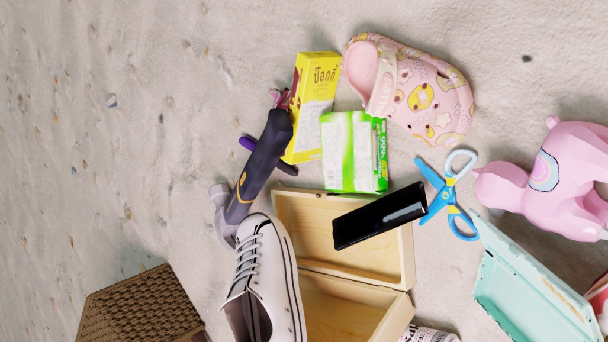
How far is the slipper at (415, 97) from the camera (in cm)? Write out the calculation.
Opposite edges: (341, 55), (471, 122)
Real span across the line of sight ≈ 16.6 cm
Span in the image = √((471 − 341)² + (122 − 55)²) = 146 px
Focal length ≈ 540 px
Distance from the camera = focal length × real span / span in the image = 540 × 16.6 / 146 = 61.4 cm
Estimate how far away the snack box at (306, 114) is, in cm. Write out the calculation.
Opposite edges: (320, 51), (299, 163)
Real span across the line of sight ≈ 15.2 cm
Span in the image = √((320 − 299)² + (163 − 51)²) = 114 px
Distance from the camera = focal length × real span / span in the image = 540 × 15.2 / 114 = 72.0 cm
